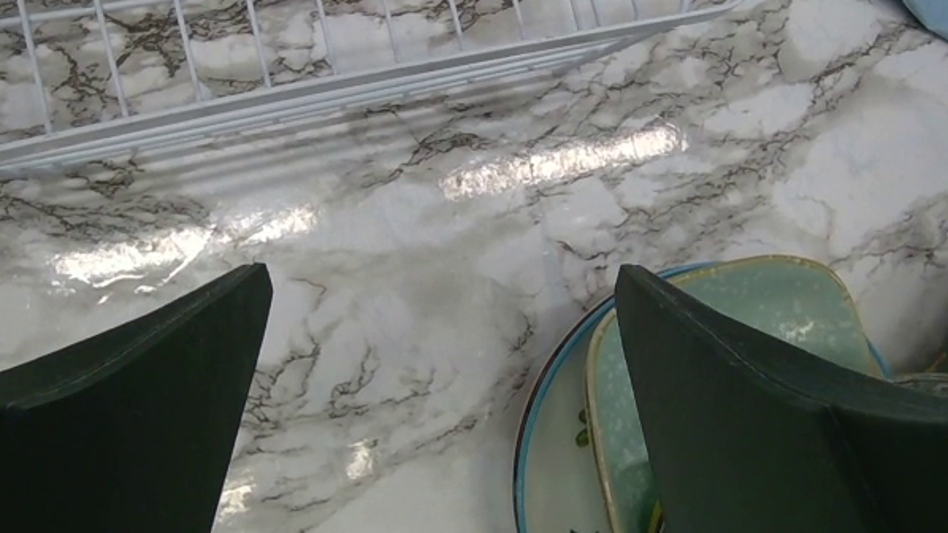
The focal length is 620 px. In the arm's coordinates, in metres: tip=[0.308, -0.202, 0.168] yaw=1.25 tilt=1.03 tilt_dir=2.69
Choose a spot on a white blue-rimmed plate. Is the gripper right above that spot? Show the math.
White blue-rimmed plate: pixel (560, 511)
Spot straight below the gripper: (386, 285)
Error right in the picture ≈ 0.081 m
Error up in the picture ≈ -0.103 m
Picture right, in the arm's axes = (cos(yaw), sin(yaw)) = (cos(1.25), sin(1.25)) = (0.315, 0.949)
Picture up, in the arm's axes = (-sin(yaw), cos(yaw)) = (-0.949, 0.315)
Move = error right × picture right + error up × picture up = 0.081 × (0.315, 0.949) + (-0.103) × (-0.949, 0.315) = (0.123, 0.044) m
Target = tip + move = (0.308, -0.202) + (0.123, 0.044) = (0.431, -0.158) m
Length of the move = √(0.123² + 0.044²) = 0.131 m
Lined up (within 0.02 m)? 0.131 ≥ 0.02, so no
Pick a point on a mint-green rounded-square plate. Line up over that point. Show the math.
Mint-green rounded-square plate: pixel (788, 297)
Spot straight below the gripper: (386, 285)
Error right in the picture ≈ 0.174 m
Error up in the picture ≈ -0.006 m
Picture right, in the arm's axes = (cos(yaw), sin(yaw)) = (cos(1.25), sin(1.25)) = (0.315, 0.949)
Picture up, in the arm's axes = (-sin(yaw), cos(yaw)) = (-0.949, 0.315)
Move = error right × picture right + error up × picture up = 0.174 × (0.315, 0.949) + (-0.006) × (-0.949, 0.315) = (0.061, 0.163) m
Target = tip + move = (0.308, -0.202) + (0.061, 0.163) = (0.369, -0.039) m
Length of the move = √(0.061² + 0.163²) = 0.174 m
Lined up before moving (within 0.02 m)? 0.174 ≥ 0.02, so no
